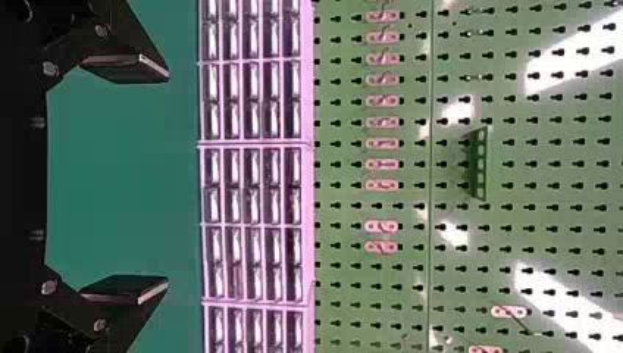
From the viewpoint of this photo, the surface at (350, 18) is 75.0 centimetres away.
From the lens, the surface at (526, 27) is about 70.5 centimetres away.
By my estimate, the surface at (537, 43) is 70.4 centimetres from the camera.
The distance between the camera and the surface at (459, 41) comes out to 72.4 centimetres.
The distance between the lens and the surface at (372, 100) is 75.4 centimetres.
